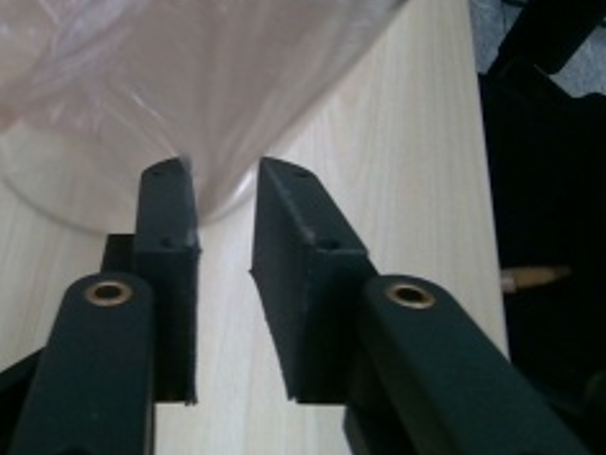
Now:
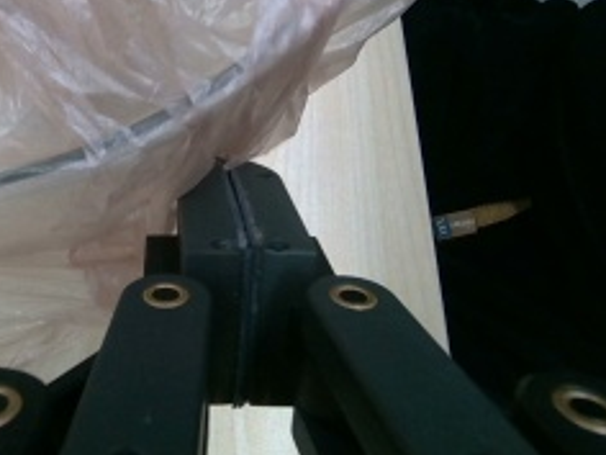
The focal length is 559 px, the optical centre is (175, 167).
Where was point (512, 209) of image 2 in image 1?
[551, 274]
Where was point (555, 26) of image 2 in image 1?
[596, 117]
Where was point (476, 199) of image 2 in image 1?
[515, 260]
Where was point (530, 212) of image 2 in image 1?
[569, 279]
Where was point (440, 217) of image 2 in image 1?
hidden
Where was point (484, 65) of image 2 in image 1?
[530, 140]
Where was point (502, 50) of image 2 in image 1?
[548, 129]
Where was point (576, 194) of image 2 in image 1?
out of view
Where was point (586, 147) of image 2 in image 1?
out of view
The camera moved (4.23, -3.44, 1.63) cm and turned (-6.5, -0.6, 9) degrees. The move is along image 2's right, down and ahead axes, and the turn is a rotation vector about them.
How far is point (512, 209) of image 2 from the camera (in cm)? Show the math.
Match in image 1: (551, 274)
Lens distortion: small
Without the rotation = (551, 274) rotated by (6.5, 0.6, -9) degrees = (563, 150)
Parallax in y = 150 − 209 = -59 px
Pixels from centre = 150 − 167 = -17 px
Depth = (focal length × move down − pixels from centre × move ahead) ÷ parallax = (559 × (-3.44) − (-17) × 1.63) ÷ (-59) = (-1922.96 − (-27.71)) ÷ (-59) = -1895.25 ÷ (-59) = 32.1 cm
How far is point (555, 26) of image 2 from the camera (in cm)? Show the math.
Match in image 1: (596, 117)
Lens distortion: too large to triangulate
Estimated depth ≈ 36.6 cm
